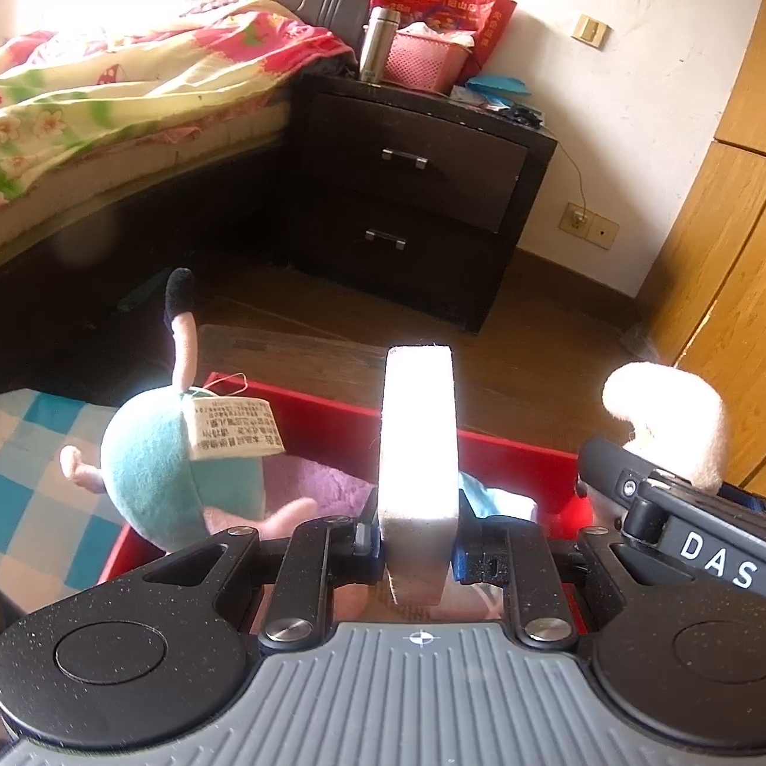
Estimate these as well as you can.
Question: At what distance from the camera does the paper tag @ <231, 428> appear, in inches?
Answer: Maybe 6.5 inches.

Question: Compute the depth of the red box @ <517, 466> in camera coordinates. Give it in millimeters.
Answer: 298 millimeters.

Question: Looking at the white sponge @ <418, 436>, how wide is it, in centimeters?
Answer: It's about 2.0 centimeters across.

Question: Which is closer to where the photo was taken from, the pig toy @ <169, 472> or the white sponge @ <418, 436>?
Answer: The white sponge is nearer.

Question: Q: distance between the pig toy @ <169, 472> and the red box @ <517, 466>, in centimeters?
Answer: Roughly 22.2 centimeters.

